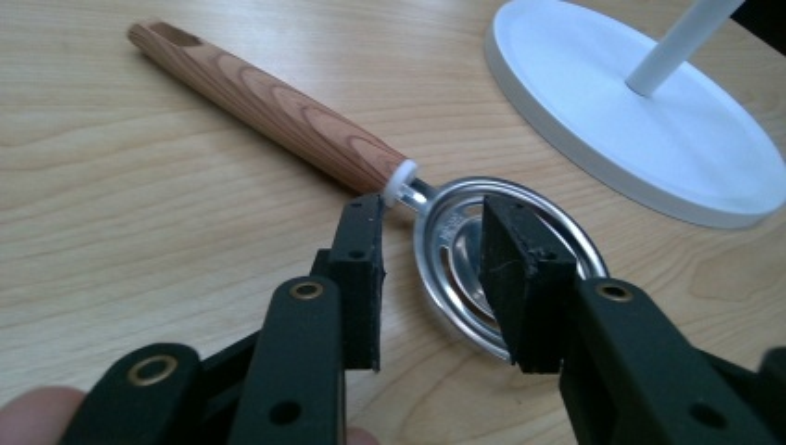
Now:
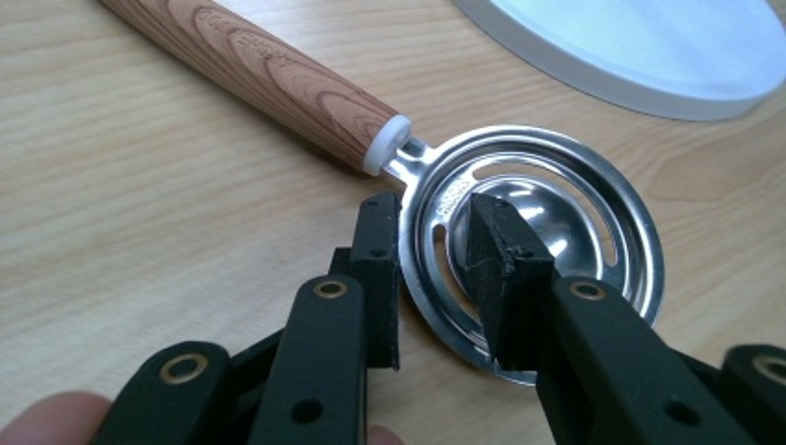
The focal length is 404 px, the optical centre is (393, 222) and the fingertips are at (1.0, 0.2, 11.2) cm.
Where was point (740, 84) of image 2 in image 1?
[752, 200]
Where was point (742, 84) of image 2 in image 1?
[754, 200]
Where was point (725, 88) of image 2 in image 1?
[741, 202]
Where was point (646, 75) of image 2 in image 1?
[678, 187]
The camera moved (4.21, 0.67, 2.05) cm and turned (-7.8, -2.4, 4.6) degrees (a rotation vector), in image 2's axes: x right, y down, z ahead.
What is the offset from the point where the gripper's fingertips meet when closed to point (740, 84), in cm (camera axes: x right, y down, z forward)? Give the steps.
Match in image 1: (752, 200)
Lens distortion: small
Without the rotation = (752, 200) rotated by (7.8, 2.4, -4.6) degrees = (787, 111)
Shift in x = 787 - 740 = 47 px
Pixels from centre = 787 - 393 = 394 px
Depth = (focal length * move right - pixels from centre * move ahead) / shift = (404 * 4.21 - 394 * 2.05) / 47 = (1700.84 - 807.7) / 47 = 893.14 / 47 = 19.0 cm
Right of the camera: about 16.5 cm
Down from the camera: about -6.6 cm
From the fingertips = (right, down, depth) - fingertips = (16.5, -6.6, 19.0) - (1.0, 0.2, 11.2) = (15.5, -6.8, 7.8) cm
Between the fingers? no
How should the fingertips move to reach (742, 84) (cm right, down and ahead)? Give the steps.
Match in image 1: (754, 200)
Lens distortion: small
Without the rotation = (754, 200) rotated by (7.8, 2.4, -4.6) degrees = (789, 110)
Shift in x = 789 - 742 = 47 px
Pixels from centre = 789 - 393 = 396 px
Depth = (focal length * move right - pixels from centre * move ahead) / shift = (404 * 4.21 - 396 * 2.05) / 47 = (1700.84 - 811.8) / 47 = 889.04 / 47 = 18.9 cm
Right of the camera: about 16.5 cm
Down from the camera: about -6.6 cm
From the fingertips = (right, down, depth) - fingertips = (16.5, -6.6, 18.9) - (1.0, 0.2, 11.2) = (15.5, -6.8, 7.7) cm
Between the fingers? no
